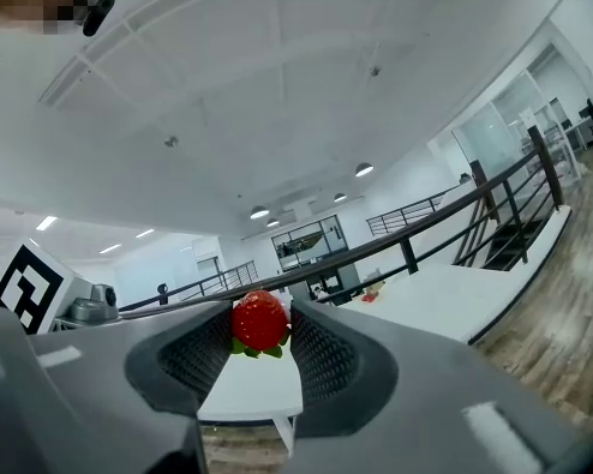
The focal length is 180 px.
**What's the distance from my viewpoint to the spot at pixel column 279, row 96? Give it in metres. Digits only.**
2.54

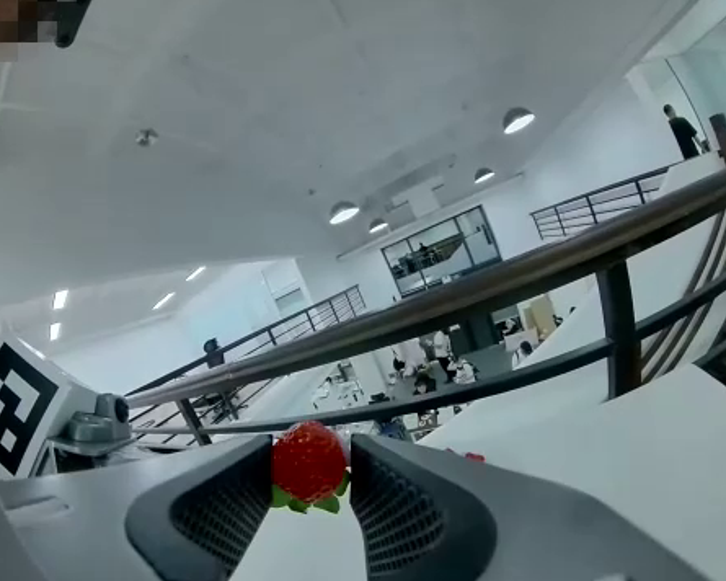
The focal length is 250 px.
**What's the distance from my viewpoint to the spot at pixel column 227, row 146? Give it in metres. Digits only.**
2.66

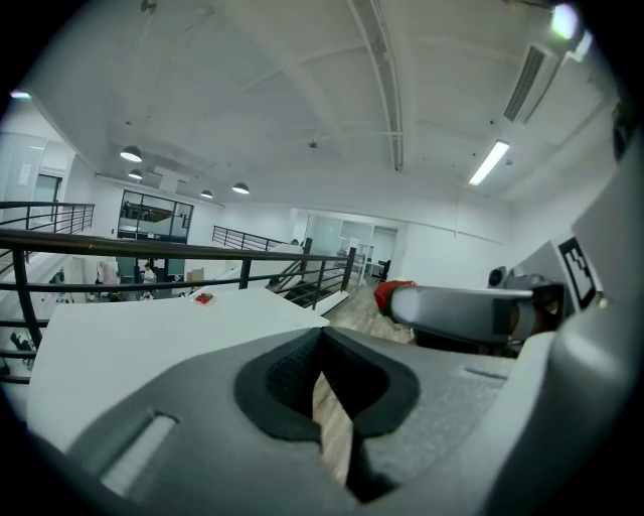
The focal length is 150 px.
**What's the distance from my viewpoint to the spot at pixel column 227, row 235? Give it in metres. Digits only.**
6.35

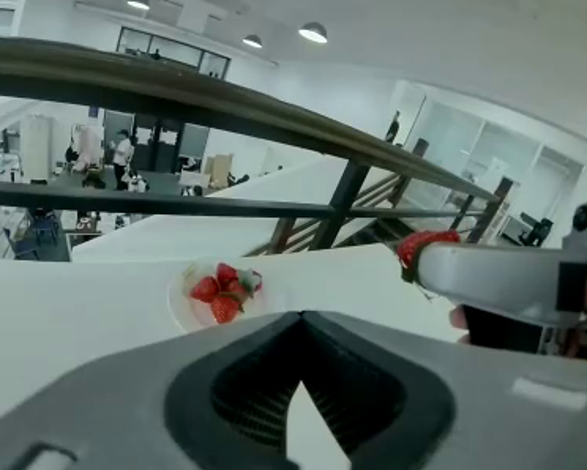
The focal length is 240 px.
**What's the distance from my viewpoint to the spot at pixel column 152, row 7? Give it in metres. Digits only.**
3.50

